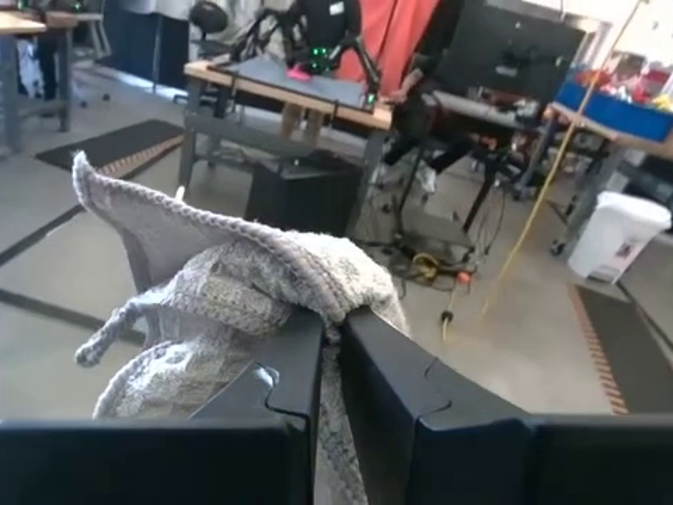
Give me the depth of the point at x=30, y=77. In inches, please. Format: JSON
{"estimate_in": 124.9}
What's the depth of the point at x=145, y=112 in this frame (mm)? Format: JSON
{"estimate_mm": 4077}
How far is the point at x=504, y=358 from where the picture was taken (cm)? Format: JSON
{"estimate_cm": 237.4}
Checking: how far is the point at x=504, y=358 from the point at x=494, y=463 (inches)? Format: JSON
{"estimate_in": 99.3}
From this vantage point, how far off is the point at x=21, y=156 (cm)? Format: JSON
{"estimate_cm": 281.7}
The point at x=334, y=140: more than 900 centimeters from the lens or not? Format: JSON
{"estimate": false}
